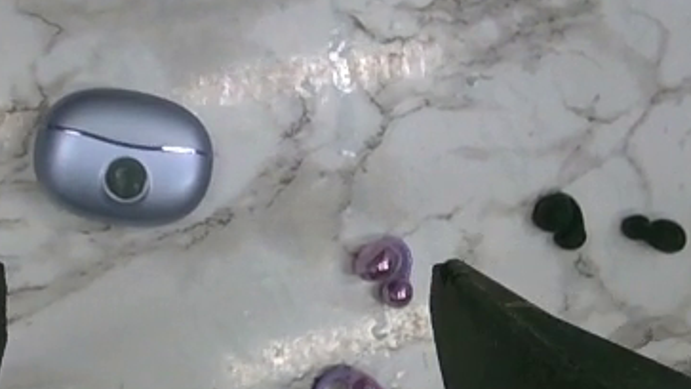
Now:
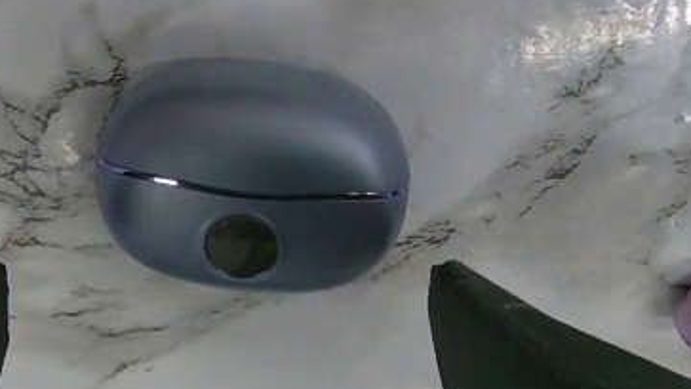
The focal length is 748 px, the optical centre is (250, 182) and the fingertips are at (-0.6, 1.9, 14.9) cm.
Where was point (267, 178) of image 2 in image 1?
[143, 137]
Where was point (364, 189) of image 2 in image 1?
[195, 149]
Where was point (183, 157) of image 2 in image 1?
[97, 123]
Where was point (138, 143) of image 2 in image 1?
[70, 116]
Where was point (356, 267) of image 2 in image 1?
[188, 206]
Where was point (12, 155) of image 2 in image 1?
out of view
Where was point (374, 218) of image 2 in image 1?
[200, 169]
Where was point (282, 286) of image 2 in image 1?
[145, 215]
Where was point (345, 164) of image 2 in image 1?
[184, 135]
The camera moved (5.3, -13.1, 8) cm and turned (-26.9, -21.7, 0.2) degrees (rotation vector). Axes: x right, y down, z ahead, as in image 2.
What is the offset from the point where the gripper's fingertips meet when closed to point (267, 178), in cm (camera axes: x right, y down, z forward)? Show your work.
In image 1: (143, 137)
Lens distortion: small
With the camera's turn undone = (143, 137) rotated by (26.9, 21.7, -0.2) degrees = (441, -266)
Parallax in y = -266 - 178 = -444 px
Pixels from centre = -266 - 182 = -448 px
Depth = (focal length × move down - pixels from centre × move ahead) / parallax = (748 × (-13.1) - (-448) × 8) / (-444) = (-9798.8 - (-3584)) / (-444) = -6214.8 / (-444) = 14.0 cm
Right of the camera = (x - centre x) × depth / focal length = (267 - 250) × 14.0 / 748 = 0.3 cm
Down from the camera = (y - centre y) × depth / focal length = (178 - 182) × 14.0 / 748 = -0.1 cm
Offset = (right, down, depth) - fingertips = (0.3, -0.1, 14.0) - (-0.6, 1.9, 14.9) = (0.9, -2.0, -0.9) cm
If I closed now, would that point be between the fingertips? no
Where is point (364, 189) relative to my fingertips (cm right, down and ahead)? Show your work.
In image 1: (195, 149)
Lens distortion: small
With the camera's turn undone = (195, 149) rotated by (26.9, 21.7, -0.2) degrees = (505, -257)
Parallax in y = -257 - 189 = -446 px
Pixels from centre = -257 - 182 = -439 px
Depth = (focal length × move down - pixels from centre × move ahead) / parallax = (748 × (-13.1) - (-439) × 8) / (-446) = (-9798.8 - (-3512)) / (-446) = -6286.8 / (-446) = 14.1 cm
Right of the camera = (x - centre x) × depth / focal length = (364 - 250) × 14.1 / 748 = 2.1 cm
Down from the camera = (y - centre y) × depth / focal length = (189 - 182) × 14.1 / 748 = 0.1 cm
Offset = (right, down, depth) - fingertips = (2.1, 0.1, 14.1) - (-0.6, 1.9, 14.9) = (2.7, -1.8, -0.8) cm
If I closed now, would that point be between the fingertips? maybe
